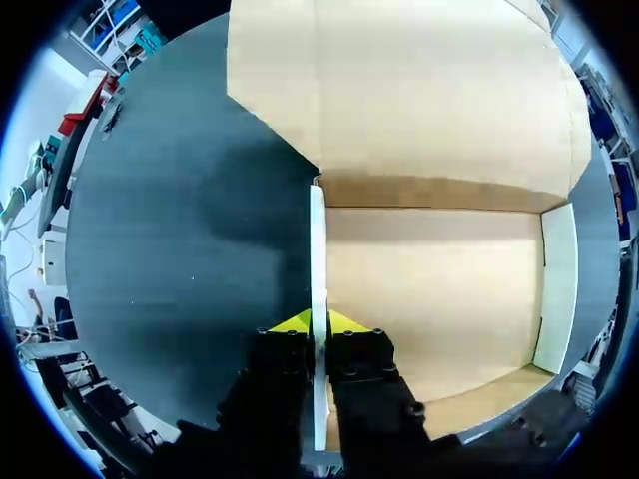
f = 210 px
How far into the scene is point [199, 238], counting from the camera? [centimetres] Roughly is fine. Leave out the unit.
13
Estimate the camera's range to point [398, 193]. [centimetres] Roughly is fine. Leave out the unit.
11
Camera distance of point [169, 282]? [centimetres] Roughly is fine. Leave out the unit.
13
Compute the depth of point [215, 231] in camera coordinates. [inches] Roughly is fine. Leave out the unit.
5
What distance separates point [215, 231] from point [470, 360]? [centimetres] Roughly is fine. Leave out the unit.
21
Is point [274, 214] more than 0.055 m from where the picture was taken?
Yes
